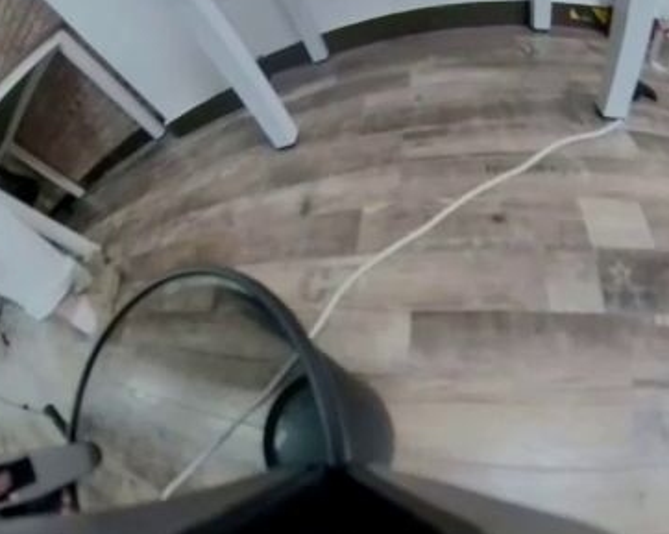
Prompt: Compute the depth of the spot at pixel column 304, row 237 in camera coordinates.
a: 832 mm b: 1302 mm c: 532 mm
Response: c

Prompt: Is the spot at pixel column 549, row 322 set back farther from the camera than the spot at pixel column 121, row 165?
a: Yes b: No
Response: b

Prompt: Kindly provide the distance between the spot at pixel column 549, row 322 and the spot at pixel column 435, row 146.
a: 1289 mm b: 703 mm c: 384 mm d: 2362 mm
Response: c

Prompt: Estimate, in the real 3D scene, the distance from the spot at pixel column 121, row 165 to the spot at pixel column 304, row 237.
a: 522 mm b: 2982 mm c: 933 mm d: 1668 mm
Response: d

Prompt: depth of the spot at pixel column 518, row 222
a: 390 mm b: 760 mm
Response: a

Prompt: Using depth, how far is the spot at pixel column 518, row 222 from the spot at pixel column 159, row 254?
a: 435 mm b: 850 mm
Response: b

